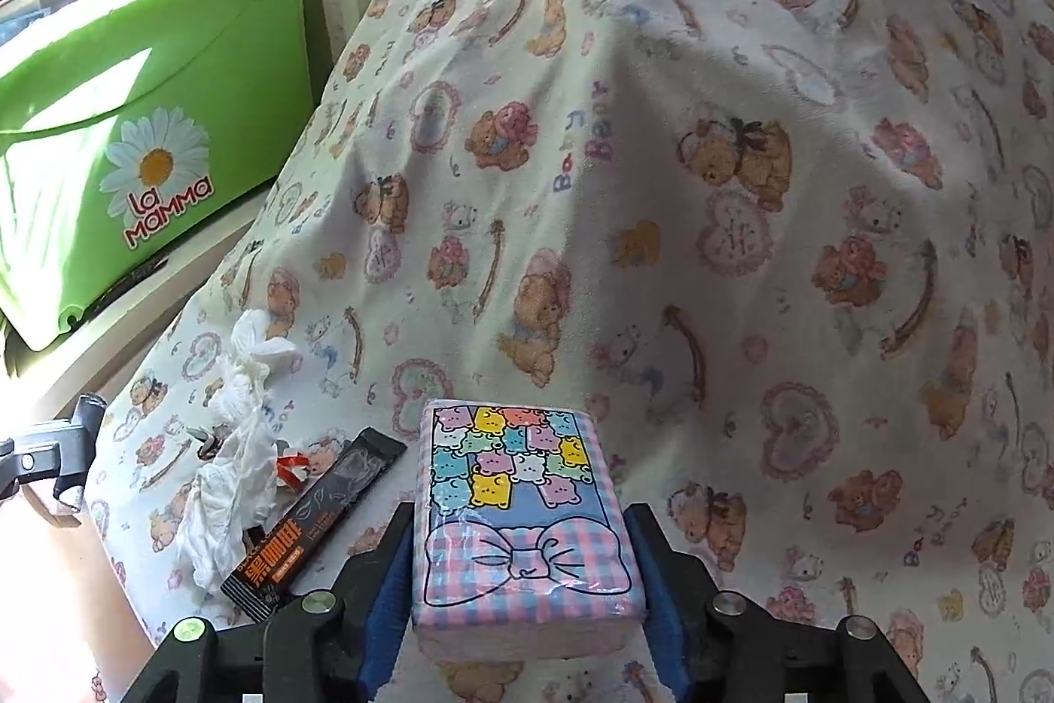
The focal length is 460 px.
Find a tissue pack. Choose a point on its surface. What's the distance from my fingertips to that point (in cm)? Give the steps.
Where the fingertips would meet: at (527, 521), depth ≈ 12.9 cm
Tissue pack: at (526, 568), depth ≈ 9.2 cm
Forward = object depth - fingertip depth = 9.2 - 12.9 = -3.7 cm
Right of the fingertips ≈ -0.1 cm
Down from the fingertips ≈ 0.0 cm
Straight-line distance = √(forward² + right² + down²) = √((-3.7)² + (-0.1)² + 0.0²) = 3.7 cm
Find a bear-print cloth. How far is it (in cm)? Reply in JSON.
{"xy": [685, 197], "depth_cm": 13.5}
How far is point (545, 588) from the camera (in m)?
0.09
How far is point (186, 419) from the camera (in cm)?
22.1
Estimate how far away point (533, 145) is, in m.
0.16
